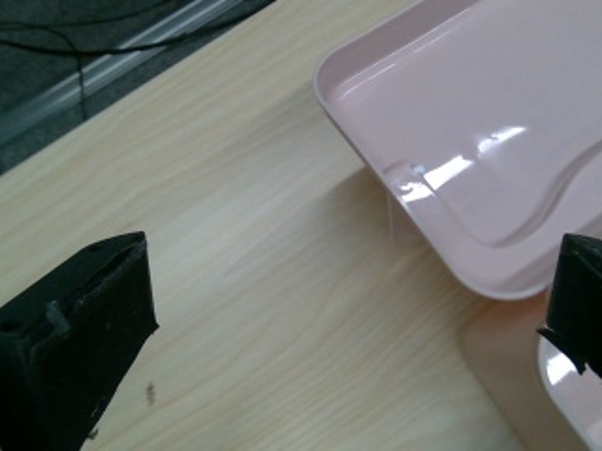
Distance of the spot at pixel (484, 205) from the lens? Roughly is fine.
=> 21 centimetres
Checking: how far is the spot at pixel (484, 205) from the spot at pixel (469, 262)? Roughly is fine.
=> 4 centimetres
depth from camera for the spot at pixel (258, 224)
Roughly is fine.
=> 31 centimetres
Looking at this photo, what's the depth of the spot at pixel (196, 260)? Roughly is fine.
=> 31 centimetres
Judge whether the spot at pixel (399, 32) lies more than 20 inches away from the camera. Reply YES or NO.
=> NO
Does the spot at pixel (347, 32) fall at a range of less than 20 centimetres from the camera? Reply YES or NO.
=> NO
